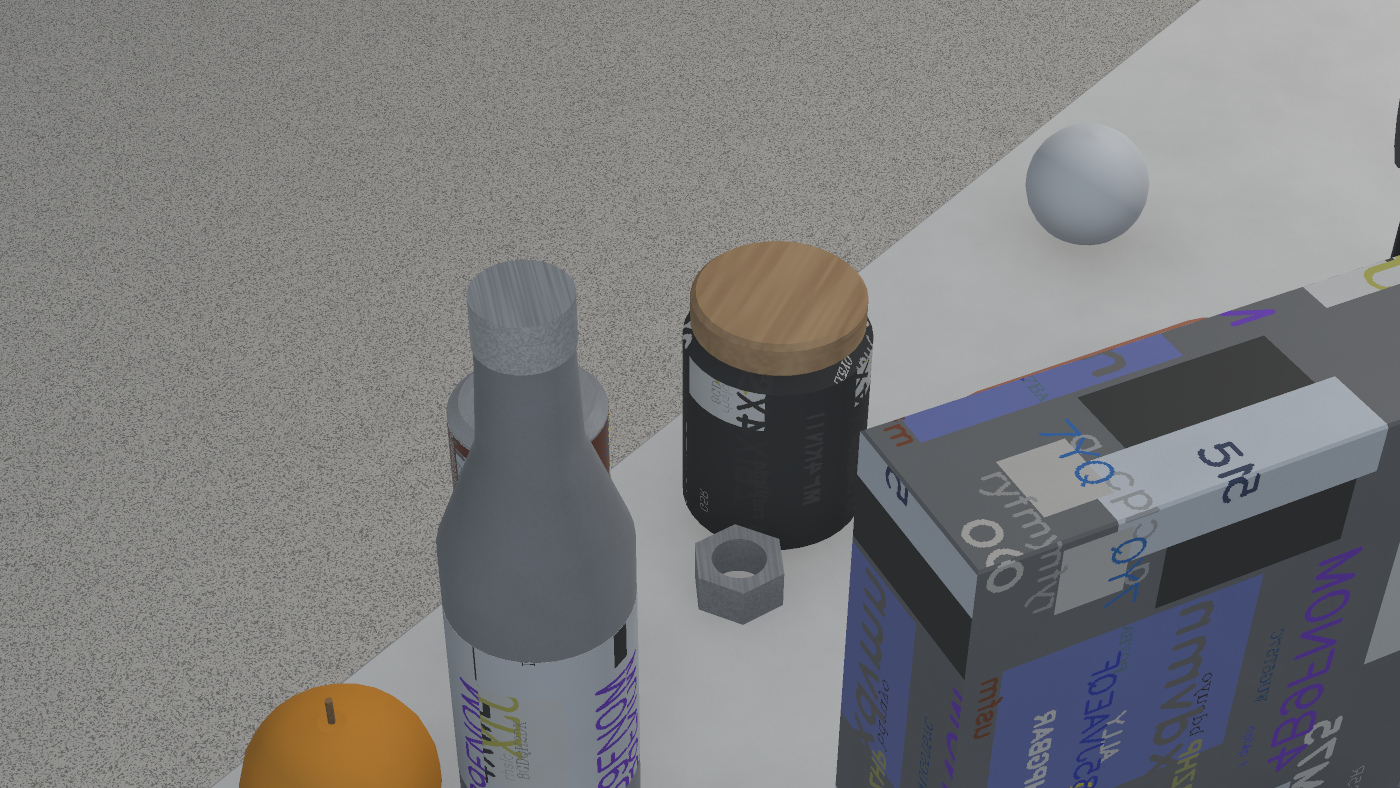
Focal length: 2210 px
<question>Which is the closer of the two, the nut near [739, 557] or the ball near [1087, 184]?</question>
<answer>Checking the nut near [739, 557] against the ball near [1087, 184], the one with less depth is the nut.</answer>
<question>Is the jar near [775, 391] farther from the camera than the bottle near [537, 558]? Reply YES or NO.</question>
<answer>YES</answer>
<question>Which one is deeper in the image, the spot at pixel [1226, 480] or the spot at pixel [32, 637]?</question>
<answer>In terms of distance to the camera, between the spot at pixel [32, 637] and the spot at pixel [1226, 480] the larger belongs to the spot at pixel [32, 637].</answer>
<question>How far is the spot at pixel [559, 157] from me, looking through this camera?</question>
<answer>Measured from the camera, the spot at pixel [559, 157] is 212.6cm away.</answer>
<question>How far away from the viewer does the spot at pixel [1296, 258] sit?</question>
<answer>Looking through the camera, the spot at pixel [1296, 258] is about 100.1cm away.</answer>
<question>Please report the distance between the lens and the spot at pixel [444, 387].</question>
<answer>Seen from the camera, the spot at pixel [444, 387] lies at a depth of 186.5cm.</answer>
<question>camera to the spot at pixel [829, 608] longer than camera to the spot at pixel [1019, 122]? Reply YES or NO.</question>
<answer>NO</answer>
